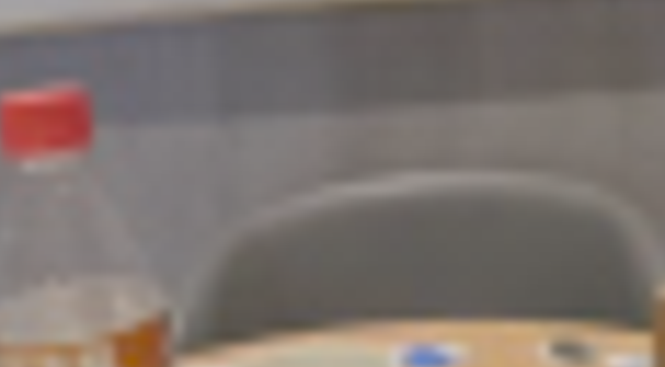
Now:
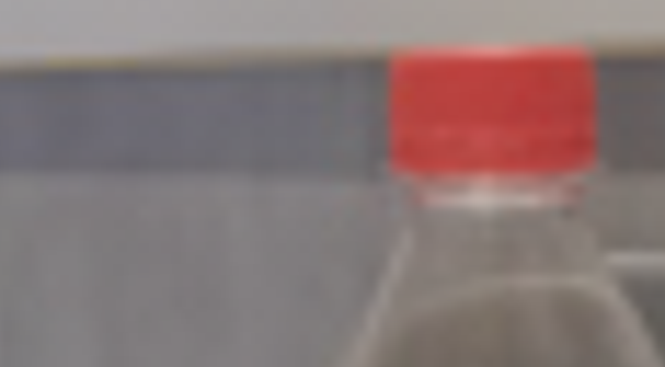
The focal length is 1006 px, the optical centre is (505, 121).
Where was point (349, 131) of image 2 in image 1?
[201, 80]
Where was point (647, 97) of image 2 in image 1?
[462, 34]
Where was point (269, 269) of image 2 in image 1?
[140, 207]
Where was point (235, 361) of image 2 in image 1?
hidden
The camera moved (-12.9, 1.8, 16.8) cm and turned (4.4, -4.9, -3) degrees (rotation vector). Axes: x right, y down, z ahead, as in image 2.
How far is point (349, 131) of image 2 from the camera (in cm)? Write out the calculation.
In image 1: (201, 80)
Lens distortion: too large to triangulate
Depth ≈ 142.0 cm
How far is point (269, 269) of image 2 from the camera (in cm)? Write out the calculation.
In image 1: (140, 207)
Lens distortion: too large to triangulate
Depth ≈ 144.0 cm
